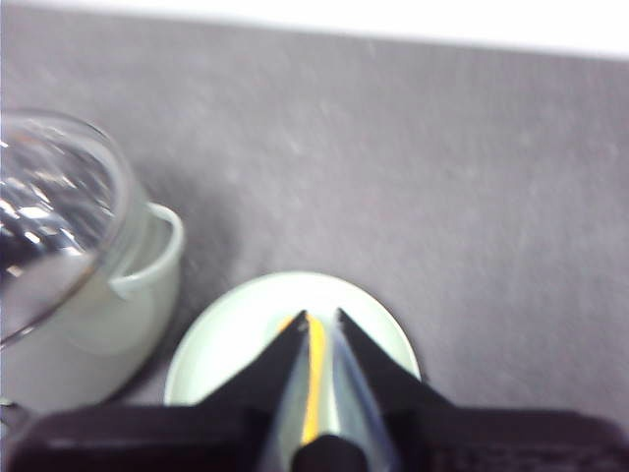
Is it point (x=125, y=389) or point (x=536, y=31) that's closer to the camera?
=> point (x=125, y=389)
please estimate depth for point (x=398, y=263)
Give it in cm. Digits only.
=> 44.6
How much depth separates point (x=436, y=245) from point (x=326, y=47), in cm? Digits only.
=> 23.3
How far is point (x=535, y=64) from me, looking through this camera, in cm? Digits only.
=> 64.3
Depth to point (x=202, y=74), please. Give it in cm. Digits only.
=> 66.1
